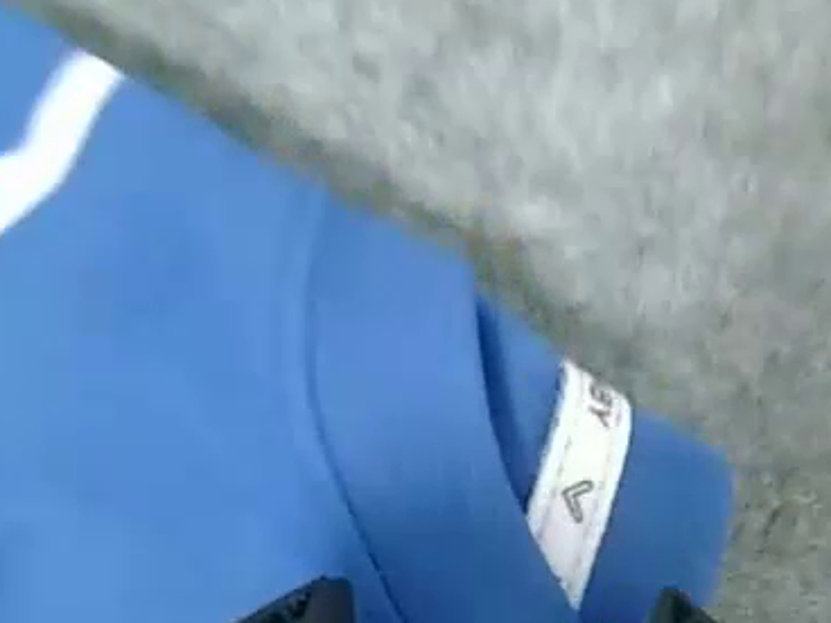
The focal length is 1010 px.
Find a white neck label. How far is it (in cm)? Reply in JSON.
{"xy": [579, 477], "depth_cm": 13.6}
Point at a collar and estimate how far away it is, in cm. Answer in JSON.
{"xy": [403, 425], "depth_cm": 13.4}
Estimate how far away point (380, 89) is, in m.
0.15
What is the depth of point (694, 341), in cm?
15.5
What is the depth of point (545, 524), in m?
0.14
